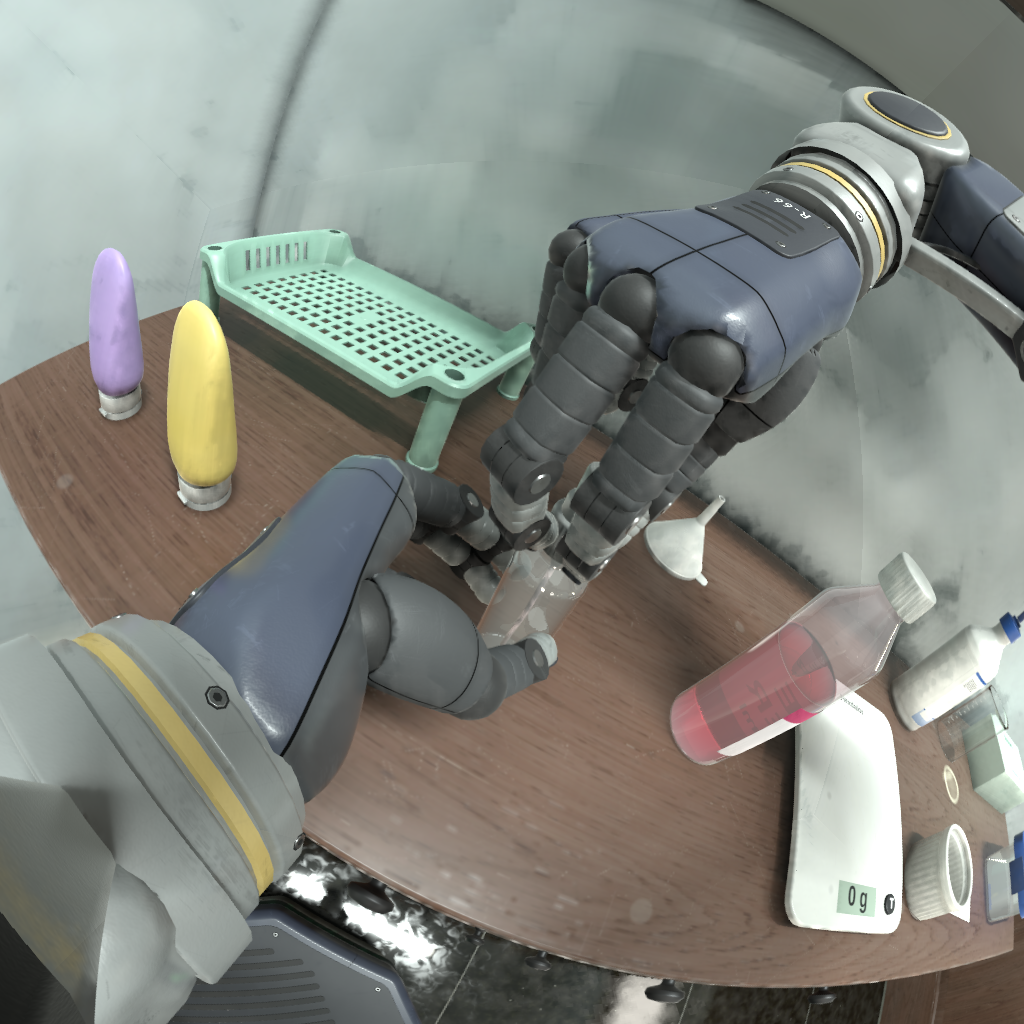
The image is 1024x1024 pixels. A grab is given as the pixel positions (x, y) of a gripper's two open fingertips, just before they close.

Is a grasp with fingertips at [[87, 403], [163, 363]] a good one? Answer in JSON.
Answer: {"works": false, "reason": "finger_hits_object"}

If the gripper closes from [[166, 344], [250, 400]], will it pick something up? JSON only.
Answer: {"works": true}

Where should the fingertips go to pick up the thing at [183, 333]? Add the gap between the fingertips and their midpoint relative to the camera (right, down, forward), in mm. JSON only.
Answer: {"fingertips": [[161, 395], [232, 358]], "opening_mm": 42, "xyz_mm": [-137, -59, 155]}

